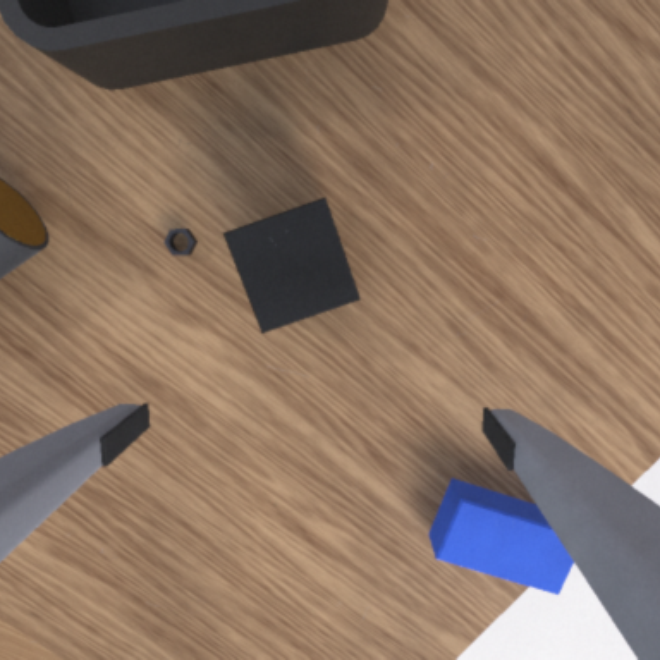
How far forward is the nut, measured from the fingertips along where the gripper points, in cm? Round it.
roughly 6 cm

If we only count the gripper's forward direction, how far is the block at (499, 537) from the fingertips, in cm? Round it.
roughly 4 cm

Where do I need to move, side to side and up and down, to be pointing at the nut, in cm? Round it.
6 cm left / 5 cm up

